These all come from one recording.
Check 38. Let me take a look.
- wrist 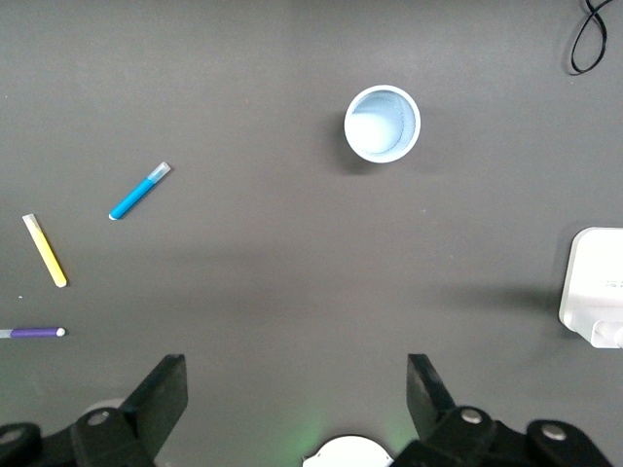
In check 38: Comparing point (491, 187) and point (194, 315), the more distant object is point (194, 315).
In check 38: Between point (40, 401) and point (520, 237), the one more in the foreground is point (520, 237).
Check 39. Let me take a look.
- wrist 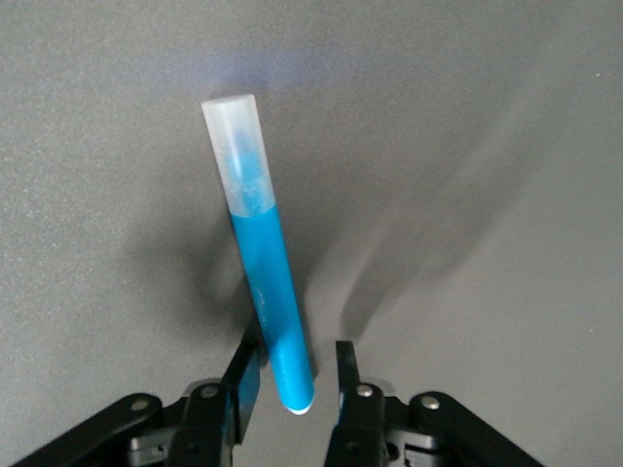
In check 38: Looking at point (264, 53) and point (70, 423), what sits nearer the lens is point (264, 53).
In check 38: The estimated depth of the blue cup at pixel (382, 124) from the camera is 21 in.
